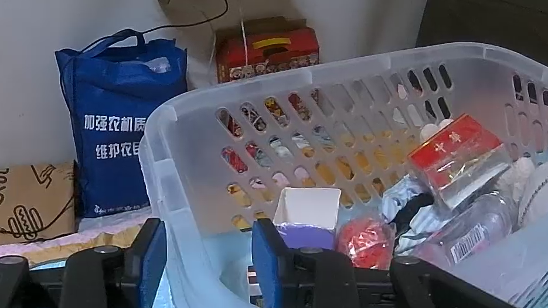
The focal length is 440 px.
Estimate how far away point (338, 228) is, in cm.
25.5
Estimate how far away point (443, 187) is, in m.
0.25
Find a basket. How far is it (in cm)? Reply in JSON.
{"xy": [220, 150], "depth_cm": 28.2}
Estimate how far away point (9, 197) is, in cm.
89.9
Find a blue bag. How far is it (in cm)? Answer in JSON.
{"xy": [109, 86], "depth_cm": 84.5}
